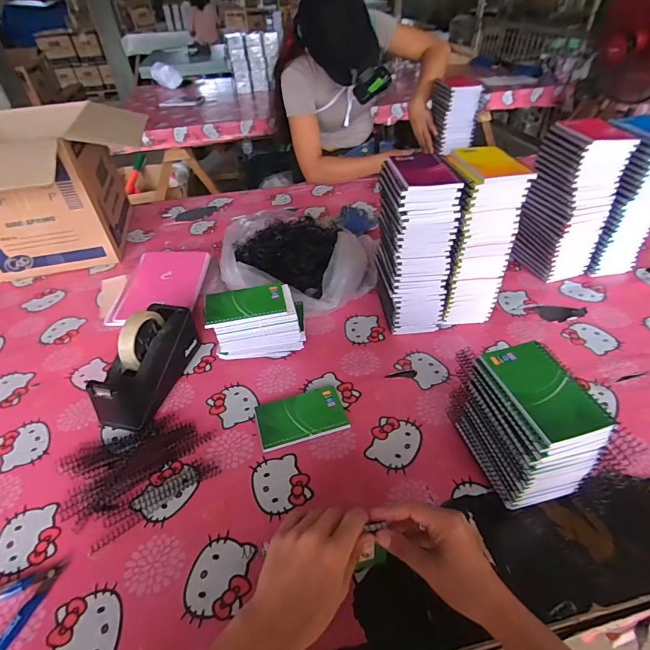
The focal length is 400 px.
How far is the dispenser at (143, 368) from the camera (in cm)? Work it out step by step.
Edge pixels: (180, 307), (104, 427)
Physical size ≈ 22.7 cm
Apparent size = √((180 − 104)² + (427 − 307)²) = 142 px
Distance from the camera = focal length × physical size / apparent size = 400 × 22.7 / 142 = 63.9 cm
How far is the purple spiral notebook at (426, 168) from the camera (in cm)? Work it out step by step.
Edge pixels: (381, 177), (458, 177)
Physical size ≈ 11.8 cm
Apparent size = 458 − 381 = 77 px
Distance from the camera = focal length × physical size / apparent size = 400 × 11.8 / 77 = 61.3 cm
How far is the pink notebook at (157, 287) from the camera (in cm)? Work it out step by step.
Edge pixels: (104, 323), (209, 254)
Physical size ≈ 27.0 cm
Apparent size = √((209 − 104)² + (323 − 254)²) = 126 px
Distance from the camera = focal length × physical size / apparent size = 400 × 27.0 / 126 = 85.7 cm
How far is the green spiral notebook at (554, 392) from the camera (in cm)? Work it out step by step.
Edge pixels: (479, 359), (614, 424)
Physical size ≈ 16.7 cm
Apparent size = √((614 − 479)² + (424 − 359)²) = 150 px
Distance from the camera = focal length × physical size / apparent size = 400 × 16.7 / 150 = 44.5 cm
